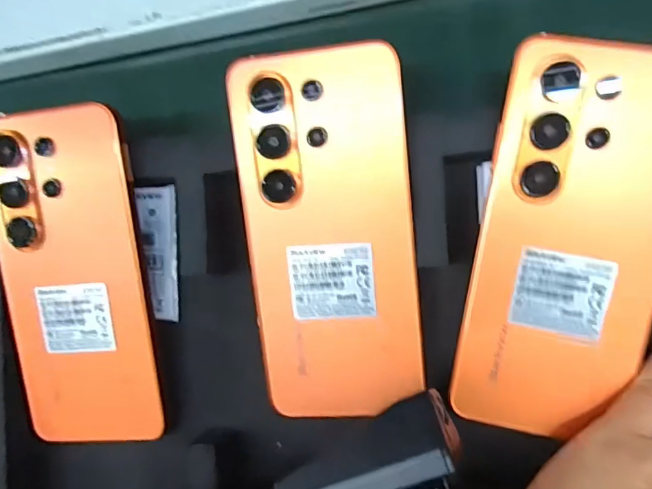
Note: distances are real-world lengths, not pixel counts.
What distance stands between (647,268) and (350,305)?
0.423 feet

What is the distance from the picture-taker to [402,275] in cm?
22.6

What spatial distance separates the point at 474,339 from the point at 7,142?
0.245 m

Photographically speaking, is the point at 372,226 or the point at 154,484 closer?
the point at 372,226

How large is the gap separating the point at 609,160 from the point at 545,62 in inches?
1.91

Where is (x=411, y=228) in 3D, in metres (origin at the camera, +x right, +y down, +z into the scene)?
(0.038, -0.007, 0.223)

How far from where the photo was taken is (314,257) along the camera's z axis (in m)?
0.234

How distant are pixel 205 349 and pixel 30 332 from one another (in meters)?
0.093

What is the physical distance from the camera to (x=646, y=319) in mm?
207

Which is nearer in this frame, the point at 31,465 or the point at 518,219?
the point at 518,219

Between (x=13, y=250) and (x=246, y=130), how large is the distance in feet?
0.457

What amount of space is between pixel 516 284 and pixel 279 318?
11.1cm

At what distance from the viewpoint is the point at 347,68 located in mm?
218

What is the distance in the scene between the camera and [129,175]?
253mm

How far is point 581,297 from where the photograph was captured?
210 millimetres

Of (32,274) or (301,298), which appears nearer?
(301,298)

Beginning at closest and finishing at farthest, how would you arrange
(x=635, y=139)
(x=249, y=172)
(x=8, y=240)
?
(x=635, y=139) → (x=249, y=172) → (x=8, y=240)

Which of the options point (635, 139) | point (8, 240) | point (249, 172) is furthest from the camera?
point (8, 240)

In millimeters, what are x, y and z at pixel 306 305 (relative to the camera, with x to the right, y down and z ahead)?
(-9, 29, 240)

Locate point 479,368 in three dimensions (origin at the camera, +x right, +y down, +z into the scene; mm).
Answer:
(70, 56, 224)

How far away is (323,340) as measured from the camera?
242mm

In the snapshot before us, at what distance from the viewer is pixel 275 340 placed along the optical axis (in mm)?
246

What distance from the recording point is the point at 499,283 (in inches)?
8.50
